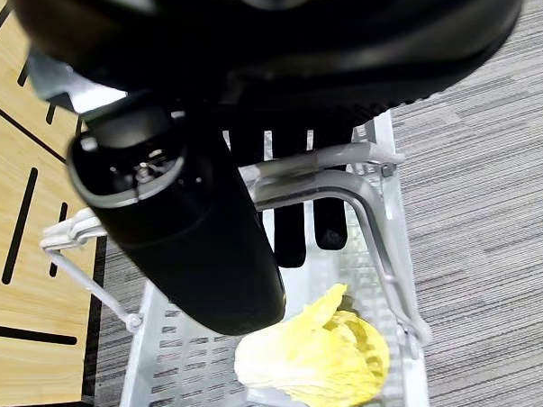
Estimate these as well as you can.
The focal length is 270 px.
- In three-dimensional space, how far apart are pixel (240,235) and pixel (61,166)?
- Somewhere around 897 mm.
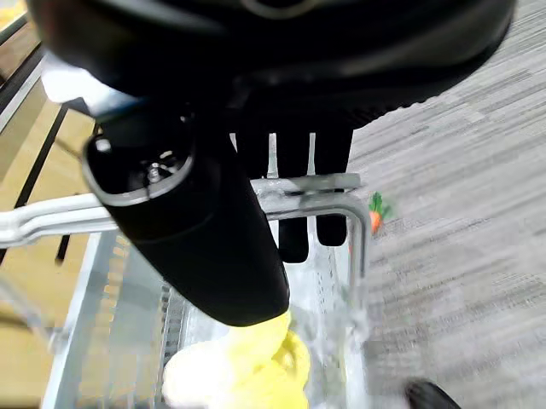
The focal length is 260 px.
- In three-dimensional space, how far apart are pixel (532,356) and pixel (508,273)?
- Somewhere around 159 mm.
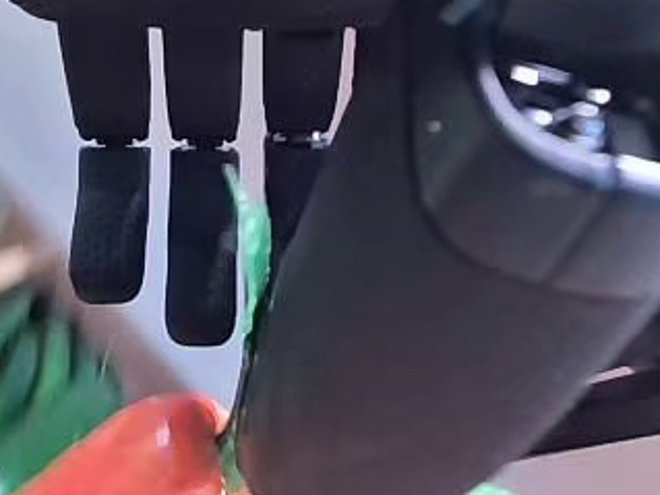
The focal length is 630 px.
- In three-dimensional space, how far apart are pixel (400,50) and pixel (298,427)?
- Somewhere around 50 mm.
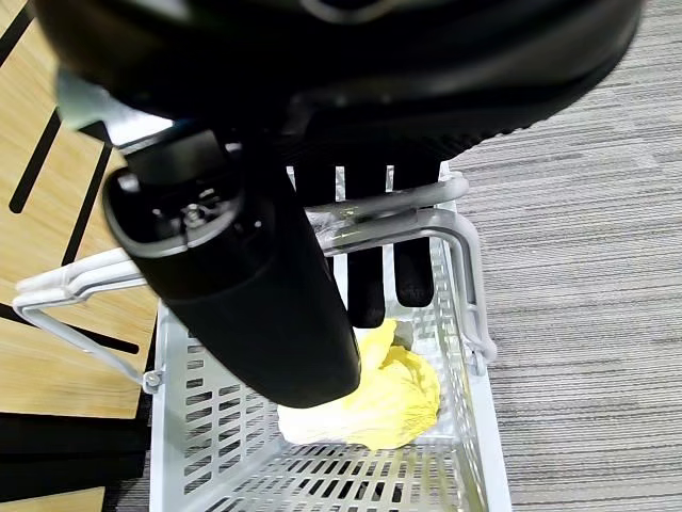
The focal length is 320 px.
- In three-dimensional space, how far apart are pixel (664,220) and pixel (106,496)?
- Somewhere around 1119 mm.
